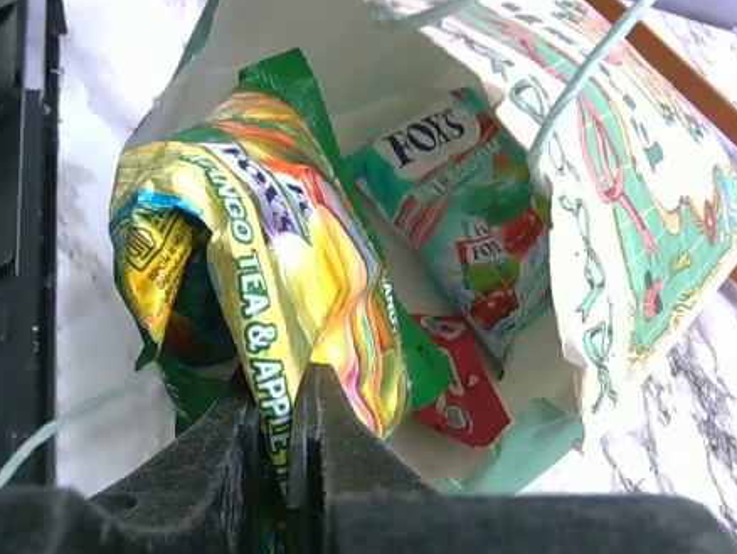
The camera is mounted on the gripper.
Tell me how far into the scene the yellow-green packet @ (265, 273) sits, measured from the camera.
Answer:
Maybe 4.6 inches.
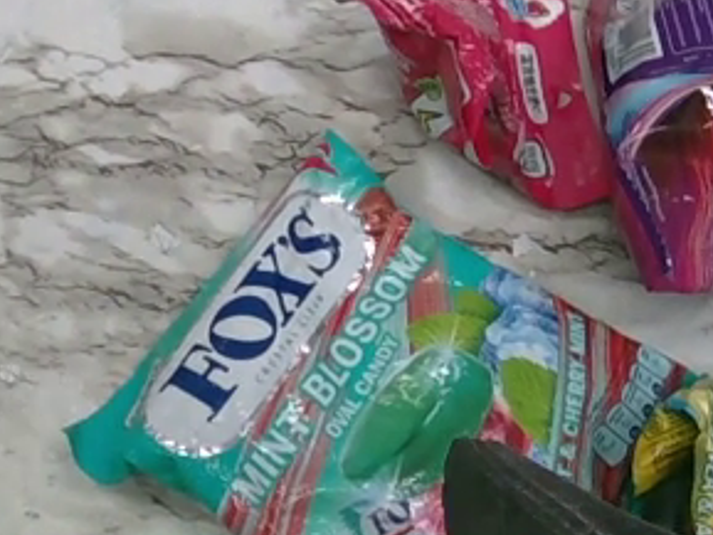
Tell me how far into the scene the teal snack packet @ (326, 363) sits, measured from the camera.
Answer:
Maybe 11.2 inches.
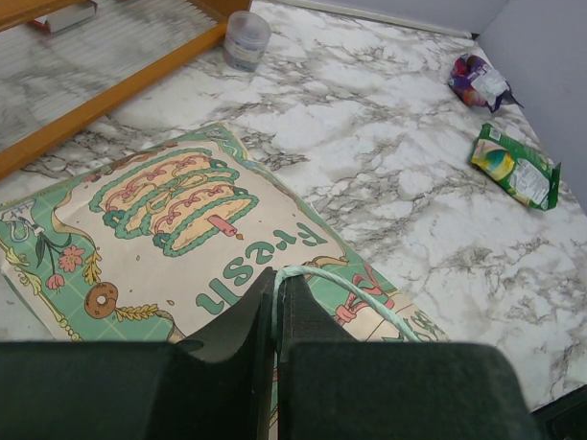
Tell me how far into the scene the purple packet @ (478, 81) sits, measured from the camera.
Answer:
Maybe 26.6 inches.
